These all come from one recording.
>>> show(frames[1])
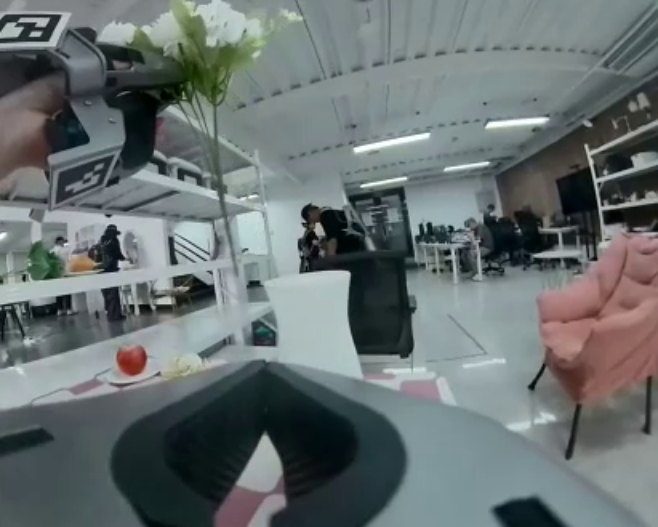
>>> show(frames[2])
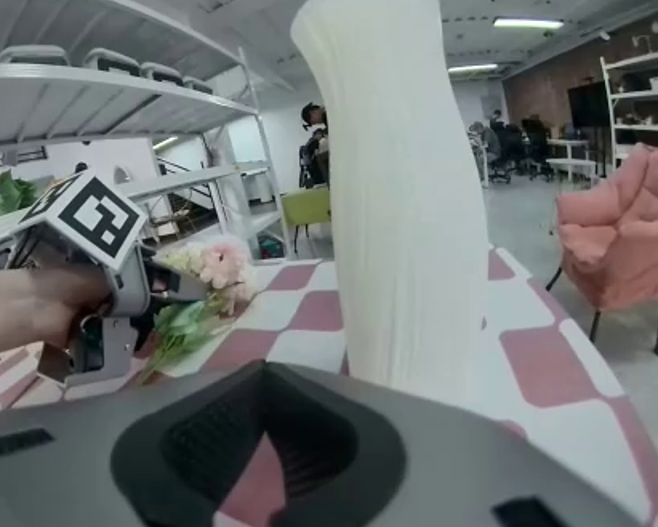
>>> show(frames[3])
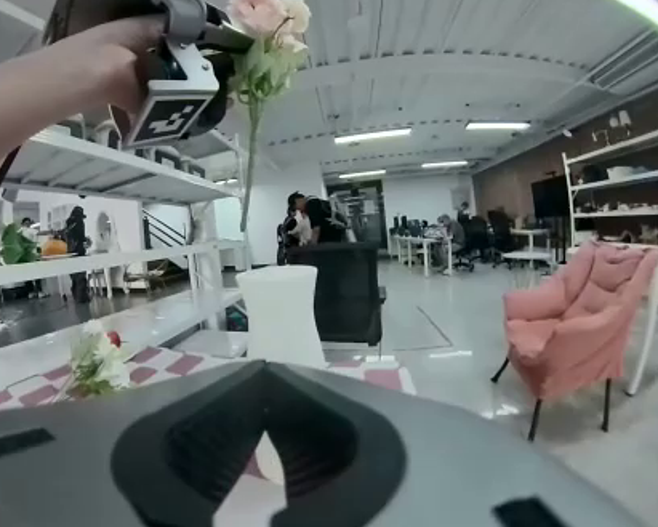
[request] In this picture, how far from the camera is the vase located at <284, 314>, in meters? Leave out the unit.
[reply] 0.20
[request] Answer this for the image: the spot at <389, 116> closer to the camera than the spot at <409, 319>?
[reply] no
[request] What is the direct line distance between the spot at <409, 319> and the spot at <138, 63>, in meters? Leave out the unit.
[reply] 2.95
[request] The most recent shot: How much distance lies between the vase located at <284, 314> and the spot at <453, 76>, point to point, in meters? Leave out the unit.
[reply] 3.89
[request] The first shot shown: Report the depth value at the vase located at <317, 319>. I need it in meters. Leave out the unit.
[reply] 0.19
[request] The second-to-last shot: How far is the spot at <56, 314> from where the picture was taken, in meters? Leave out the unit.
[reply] 0.10
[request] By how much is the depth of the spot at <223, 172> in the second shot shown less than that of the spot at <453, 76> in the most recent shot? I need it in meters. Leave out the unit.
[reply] 1.48
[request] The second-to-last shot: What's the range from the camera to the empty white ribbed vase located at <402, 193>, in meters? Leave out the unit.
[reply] 0.10
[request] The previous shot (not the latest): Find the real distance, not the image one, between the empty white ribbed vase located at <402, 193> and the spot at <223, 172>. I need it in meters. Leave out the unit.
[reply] 1.30
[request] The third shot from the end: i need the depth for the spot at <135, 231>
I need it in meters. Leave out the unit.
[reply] 3.49
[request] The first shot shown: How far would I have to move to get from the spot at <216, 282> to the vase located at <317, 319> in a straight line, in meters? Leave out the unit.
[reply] 2.28
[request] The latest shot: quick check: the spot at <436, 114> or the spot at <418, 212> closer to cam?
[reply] spot at <436, 114>
